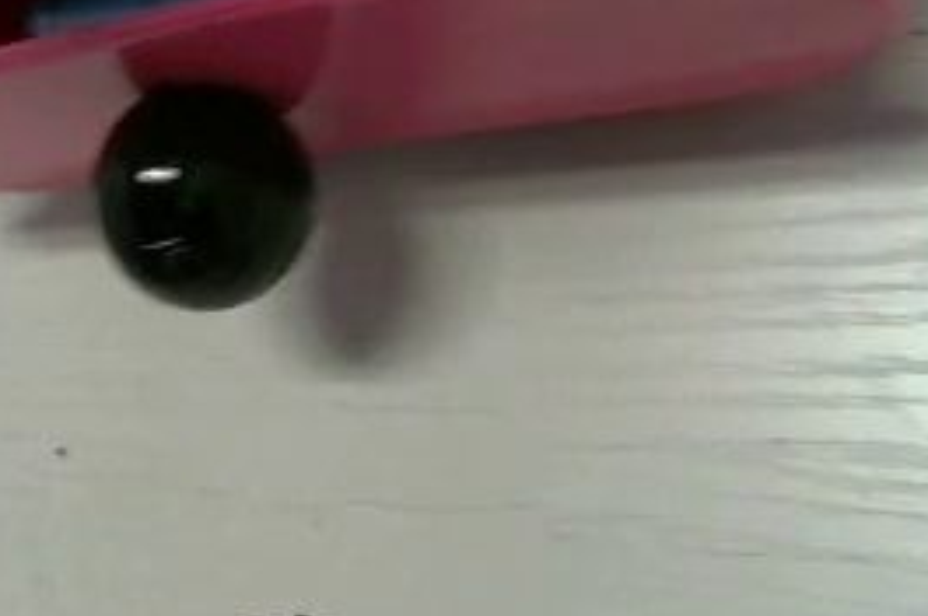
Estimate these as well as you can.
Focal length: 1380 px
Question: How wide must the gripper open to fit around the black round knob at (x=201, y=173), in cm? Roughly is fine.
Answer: 3

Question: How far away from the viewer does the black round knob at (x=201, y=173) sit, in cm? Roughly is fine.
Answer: 18

